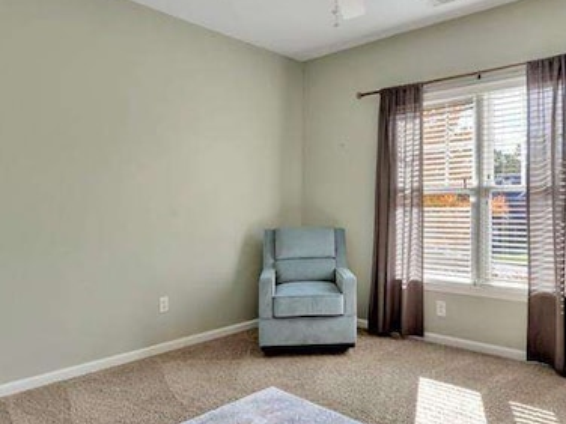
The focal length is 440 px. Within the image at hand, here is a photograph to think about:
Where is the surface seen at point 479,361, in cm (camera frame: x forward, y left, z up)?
(305, -147, -112)

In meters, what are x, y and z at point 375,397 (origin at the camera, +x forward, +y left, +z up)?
(2.58, -0.57, -1.13)

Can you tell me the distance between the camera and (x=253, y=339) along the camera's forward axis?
3.89 metres

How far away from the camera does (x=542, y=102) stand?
285 centimetres

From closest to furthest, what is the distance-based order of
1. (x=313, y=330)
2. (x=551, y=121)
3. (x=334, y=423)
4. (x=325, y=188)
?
(x=334, y=423)
(x=551, y=121)
(x=313, y=330)
(x=325, y=188)

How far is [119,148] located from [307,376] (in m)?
2.14

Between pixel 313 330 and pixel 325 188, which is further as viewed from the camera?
pixel 325 188

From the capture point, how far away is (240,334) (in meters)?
4.04

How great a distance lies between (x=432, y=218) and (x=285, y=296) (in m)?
1.40

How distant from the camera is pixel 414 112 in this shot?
3625mm

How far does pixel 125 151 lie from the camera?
3460 millimetres

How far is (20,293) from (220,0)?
242cm

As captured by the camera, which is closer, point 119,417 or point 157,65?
point 119,417

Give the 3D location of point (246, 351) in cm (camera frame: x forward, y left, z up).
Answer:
(357, 27, -112)

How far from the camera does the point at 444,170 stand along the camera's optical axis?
3.49 meters

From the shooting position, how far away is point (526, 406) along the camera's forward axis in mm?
2320

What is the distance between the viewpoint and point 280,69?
4.49 meters

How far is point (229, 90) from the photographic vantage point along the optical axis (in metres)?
4.08

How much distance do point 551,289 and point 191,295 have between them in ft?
9.29

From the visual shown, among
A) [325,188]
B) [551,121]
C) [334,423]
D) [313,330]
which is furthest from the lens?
[325,188]

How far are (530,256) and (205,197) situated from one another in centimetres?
268

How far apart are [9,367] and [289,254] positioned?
210cm

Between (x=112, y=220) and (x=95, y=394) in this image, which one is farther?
(x=112, y=220)
